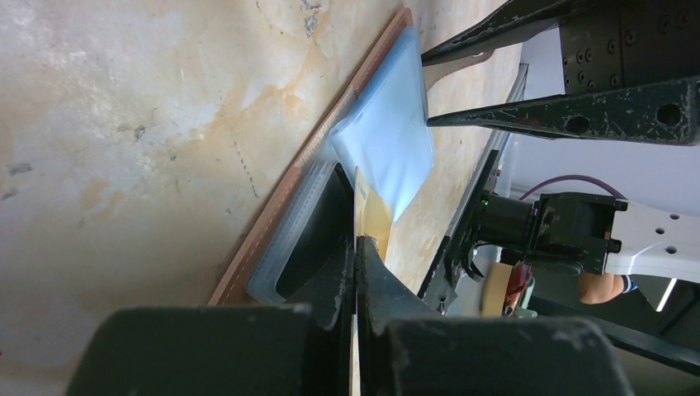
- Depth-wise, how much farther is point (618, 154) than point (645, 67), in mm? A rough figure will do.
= 501
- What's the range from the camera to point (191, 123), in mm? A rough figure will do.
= 90
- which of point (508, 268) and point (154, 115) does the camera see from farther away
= point (508, 268)
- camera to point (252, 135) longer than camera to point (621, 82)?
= No.
